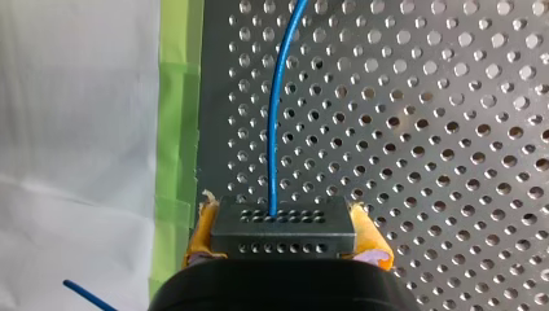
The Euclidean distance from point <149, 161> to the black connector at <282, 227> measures 28.6 cm.
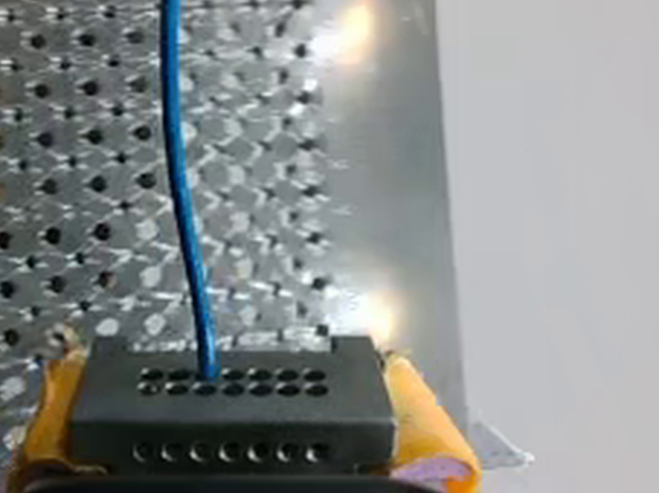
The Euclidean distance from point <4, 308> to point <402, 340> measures 16.8 cm.
